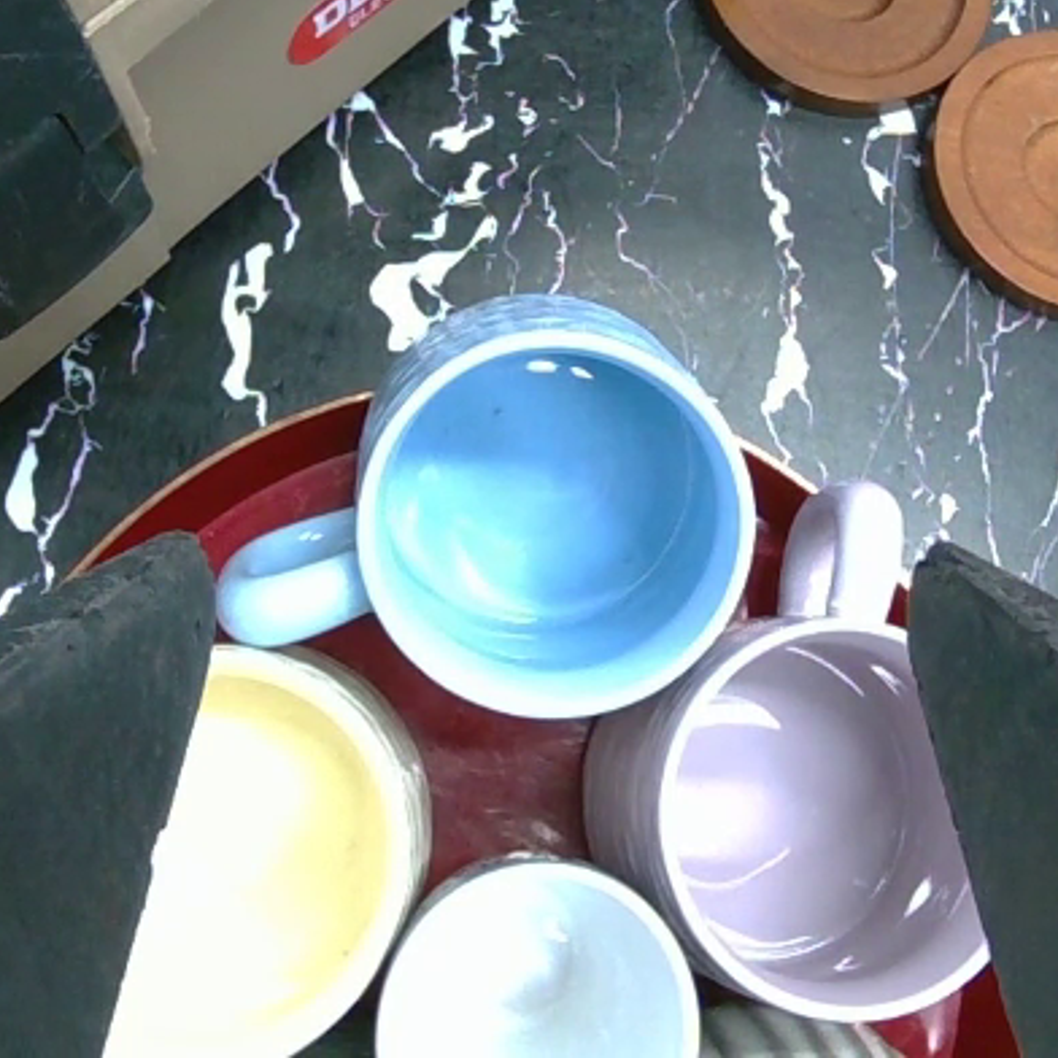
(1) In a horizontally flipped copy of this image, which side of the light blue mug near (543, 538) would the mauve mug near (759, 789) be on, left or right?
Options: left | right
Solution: left
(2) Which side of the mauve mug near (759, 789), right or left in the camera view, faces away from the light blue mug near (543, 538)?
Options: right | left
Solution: right
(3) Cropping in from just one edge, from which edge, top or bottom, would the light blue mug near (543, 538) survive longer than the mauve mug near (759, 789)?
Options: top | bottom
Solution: bottom
